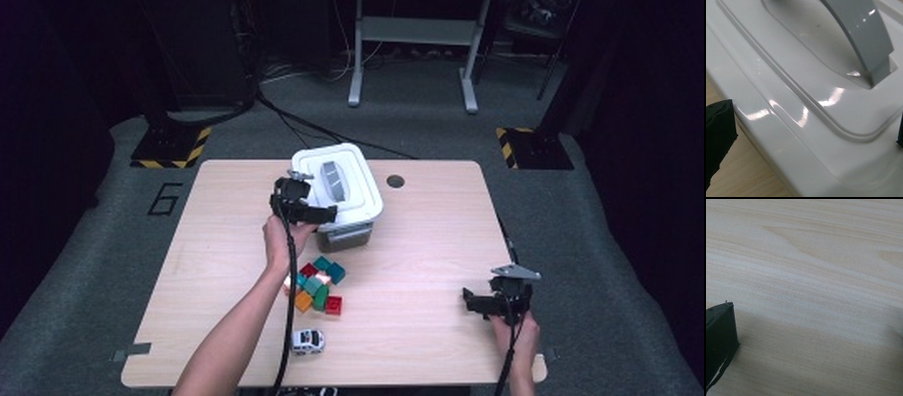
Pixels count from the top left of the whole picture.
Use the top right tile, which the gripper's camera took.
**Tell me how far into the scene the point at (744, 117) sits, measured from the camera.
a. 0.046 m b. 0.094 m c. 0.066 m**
b

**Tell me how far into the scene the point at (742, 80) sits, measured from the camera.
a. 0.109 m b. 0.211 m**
a

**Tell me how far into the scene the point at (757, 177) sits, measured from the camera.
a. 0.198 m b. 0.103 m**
a

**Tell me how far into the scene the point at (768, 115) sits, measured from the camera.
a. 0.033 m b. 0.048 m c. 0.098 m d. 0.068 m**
c

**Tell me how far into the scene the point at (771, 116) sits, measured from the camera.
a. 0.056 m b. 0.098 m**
b

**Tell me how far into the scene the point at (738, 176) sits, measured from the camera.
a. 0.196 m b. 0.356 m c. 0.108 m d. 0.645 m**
a

